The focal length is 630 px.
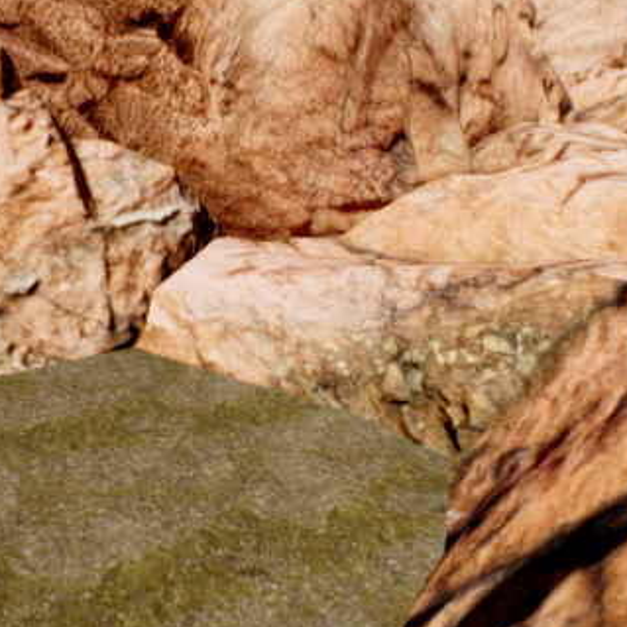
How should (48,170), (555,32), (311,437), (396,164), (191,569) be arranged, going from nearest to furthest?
(191,569) → (311,437) → (48,170) → (396,164) → (555,32)

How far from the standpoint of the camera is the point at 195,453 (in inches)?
362

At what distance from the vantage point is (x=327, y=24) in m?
13.3

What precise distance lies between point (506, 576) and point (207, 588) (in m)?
3.00

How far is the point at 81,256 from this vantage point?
11446 mm

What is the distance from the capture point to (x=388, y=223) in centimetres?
1534

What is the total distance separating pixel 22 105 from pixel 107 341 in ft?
16.8

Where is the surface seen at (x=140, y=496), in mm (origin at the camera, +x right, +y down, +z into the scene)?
(-2226, 2299, 7918)

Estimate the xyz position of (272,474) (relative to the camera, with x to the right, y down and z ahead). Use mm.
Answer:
(-637, 2261, 9072)

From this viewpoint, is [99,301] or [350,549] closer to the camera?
[350,549]

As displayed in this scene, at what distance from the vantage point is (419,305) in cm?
1091

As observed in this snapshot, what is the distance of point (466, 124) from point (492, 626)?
1624 centimetres

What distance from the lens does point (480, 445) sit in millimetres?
9693

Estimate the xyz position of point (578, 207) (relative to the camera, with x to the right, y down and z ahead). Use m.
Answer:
(5.23, -2.18, 13.25)

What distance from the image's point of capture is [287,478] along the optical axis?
905 centimetres

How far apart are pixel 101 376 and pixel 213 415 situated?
2163 millimetres

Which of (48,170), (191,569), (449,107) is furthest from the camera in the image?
(449,107)

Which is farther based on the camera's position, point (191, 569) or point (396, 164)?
point (396, 164)

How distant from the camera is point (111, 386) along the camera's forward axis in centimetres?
1047

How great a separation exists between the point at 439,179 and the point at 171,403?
928cm

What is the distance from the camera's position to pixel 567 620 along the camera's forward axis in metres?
4.92

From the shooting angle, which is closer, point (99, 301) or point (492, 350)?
point (492, 350)

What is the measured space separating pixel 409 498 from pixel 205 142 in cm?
851
